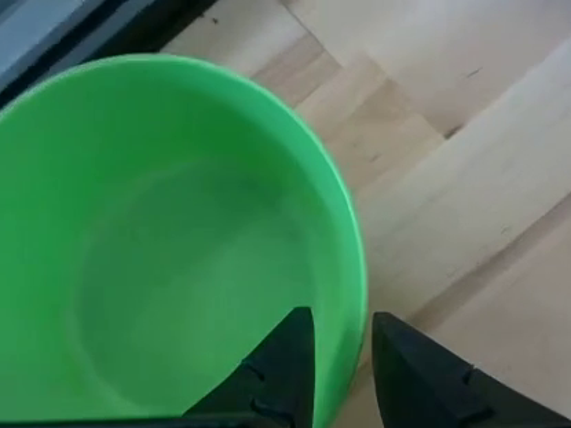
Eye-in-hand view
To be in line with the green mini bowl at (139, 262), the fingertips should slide 6.7 cm left.
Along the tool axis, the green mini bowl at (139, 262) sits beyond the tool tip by 4.4 cm.
